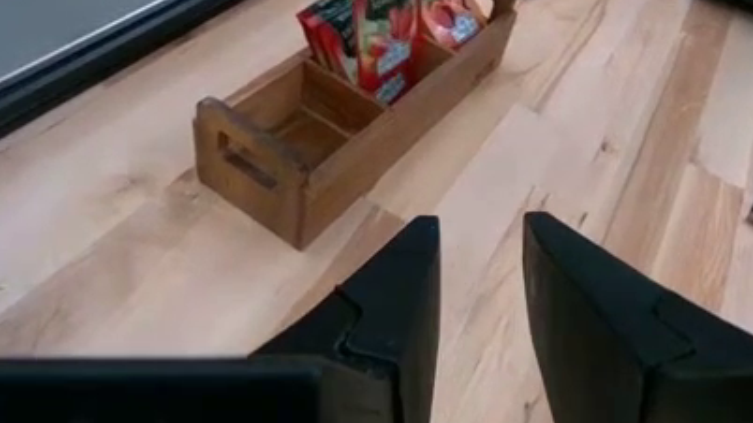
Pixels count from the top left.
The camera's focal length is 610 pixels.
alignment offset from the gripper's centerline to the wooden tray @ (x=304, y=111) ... left: 9.3 centimetres, down: 6.1 centimetres
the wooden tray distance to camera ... 39.2 centimetres
